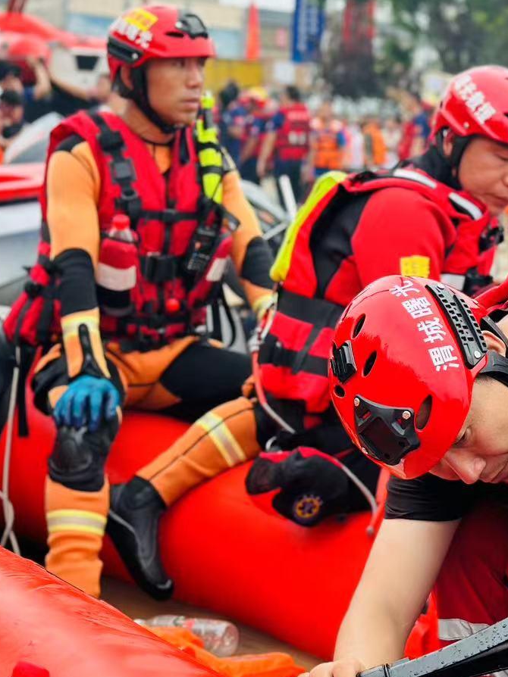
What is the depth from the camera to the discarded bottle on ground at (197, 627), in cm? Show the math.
Edge pixels: (136, 618), (231, 655)
Actual span parallel to the image plane ≈ 31.2 cm
Span in the image = √((231 - 136)² + (655 - 618)²) = 102 px
Focal length ≈ 1330 px
Distance from the camera = focal length × actual span / span in the image = 1330 × 31.2 / 102 = 406.8 cm
